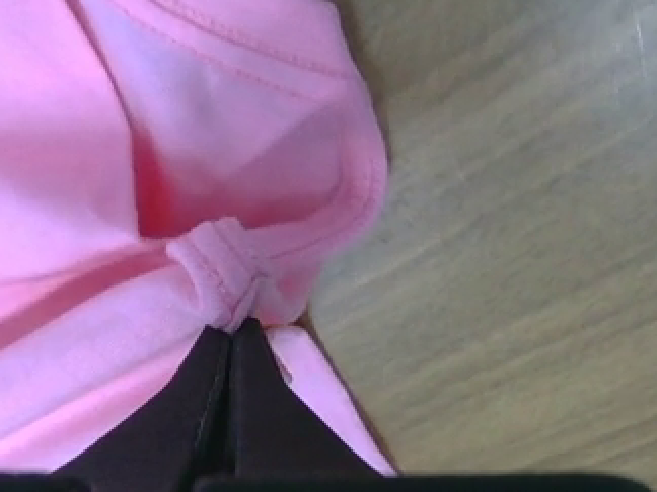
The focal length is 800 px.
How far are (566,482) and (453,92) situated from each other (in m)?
0.148

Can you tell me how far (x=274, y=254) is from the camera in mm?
189

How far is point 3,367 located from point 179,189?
74mm

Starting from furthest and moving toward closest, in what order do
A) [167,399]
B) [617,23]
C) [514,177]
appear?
[514,177]
[617,23]
[167,399]

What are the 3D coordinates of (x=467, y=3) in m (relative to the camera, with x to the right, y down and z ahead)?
(0.028, -0.050, 0.166)

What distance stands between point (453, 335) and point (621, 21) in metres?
0.086

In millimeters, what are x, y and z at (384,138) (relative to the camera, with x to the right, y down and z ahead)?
(12, -25, 184)

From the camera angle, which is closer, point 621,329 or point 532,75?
point 532,75

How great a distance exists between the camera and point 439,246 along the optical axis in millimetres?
196

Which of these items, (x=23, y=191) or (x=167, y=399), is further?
(x=23, y=191)

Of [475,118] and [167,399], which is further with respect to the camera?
[475,118]

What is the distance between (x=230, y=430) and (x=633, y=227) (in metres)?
0.124

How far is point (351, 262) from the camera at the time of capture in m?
0.202

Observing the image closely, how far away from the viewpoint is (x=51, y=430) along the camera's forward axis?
0.218 meters

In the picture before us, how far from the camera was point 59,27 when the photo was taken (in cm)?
17.8

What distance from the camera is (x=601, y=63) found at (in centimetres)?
16.9

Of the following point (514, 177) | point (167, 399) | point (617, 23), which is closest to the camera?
point (167, 399)

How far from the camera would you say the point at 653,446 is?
21.8cm

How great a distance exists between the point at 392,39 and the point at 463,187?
3.8 centimetres

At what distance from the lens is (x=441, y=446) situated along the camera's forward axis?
0.228 m

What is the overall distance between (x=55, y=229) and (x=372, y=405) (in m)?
0.098

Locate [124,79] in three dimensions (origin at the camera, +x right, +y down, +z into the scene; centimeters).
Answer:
(-4.7, -3.9, 18.2)

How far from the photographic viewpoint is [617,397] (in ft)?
0.695
